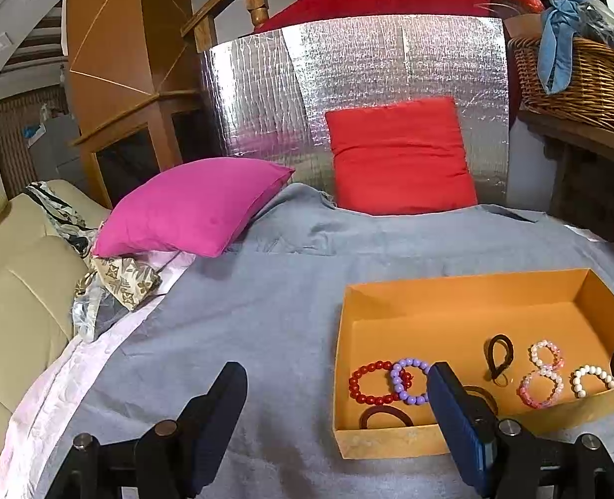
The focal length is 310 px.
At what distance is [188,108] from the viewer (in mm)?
920

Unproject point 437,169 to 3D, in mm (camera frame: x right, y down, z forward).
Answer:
(359, -232, 781)

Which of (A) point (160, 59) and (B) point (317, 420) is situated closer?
(B) point (317, 420)

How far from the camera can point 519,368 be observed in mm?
263

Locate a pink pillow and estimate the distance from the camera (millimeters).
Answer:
[191,204], 542 millimeters

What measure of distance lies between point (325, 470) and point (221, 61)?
1.125 m

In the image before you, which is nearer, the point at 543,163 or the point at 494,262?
the point at 494,262

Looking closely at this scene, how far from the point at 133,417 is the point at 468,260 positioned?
0.573 metres

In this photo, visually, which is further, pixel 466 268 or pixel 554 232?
pixel 554 232

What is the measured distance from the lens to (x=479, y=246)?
0.513 meters

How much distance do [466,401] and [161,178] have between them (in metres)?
0.722

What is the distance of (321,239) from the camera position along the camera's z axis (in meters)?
0.615

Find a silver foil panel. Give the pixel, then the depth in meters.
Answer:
[355,70], 0.847 meters

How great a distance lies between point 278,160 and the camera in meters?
1.043

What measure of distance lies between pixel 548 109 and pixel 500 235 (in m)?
0.392

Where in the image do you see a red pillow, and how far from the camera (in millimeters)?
[400, 154], 820 millimeters

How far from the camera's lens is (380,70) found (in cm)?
83.2

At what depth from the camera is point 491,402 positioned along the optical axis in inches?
9.39

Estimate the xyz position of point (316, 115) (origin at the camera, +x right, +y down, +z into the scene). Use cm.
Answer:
(2.3, -44.7, 94.7)

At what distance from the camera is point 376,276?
1.622ft
